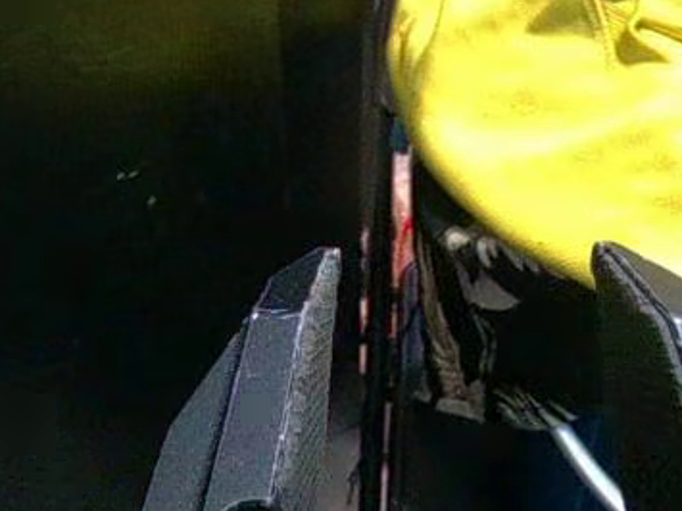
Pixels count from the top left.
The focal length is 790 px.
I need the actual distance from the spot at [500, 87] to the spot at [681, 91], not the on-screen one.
~0.077 m
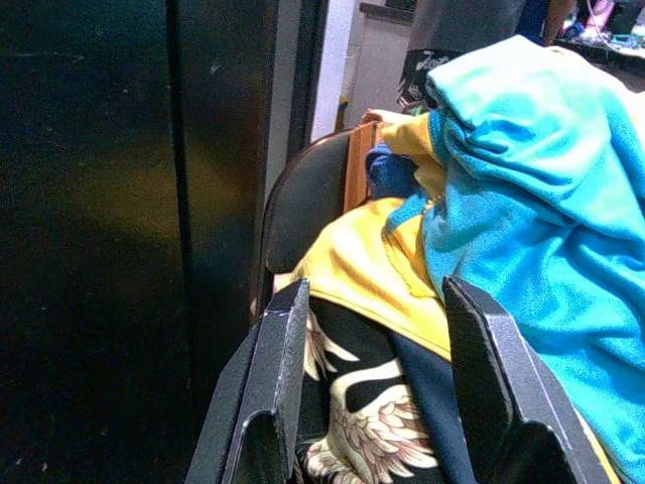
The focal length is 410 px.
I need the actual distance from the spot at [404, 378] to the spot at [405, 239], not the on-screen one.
~0.081 m
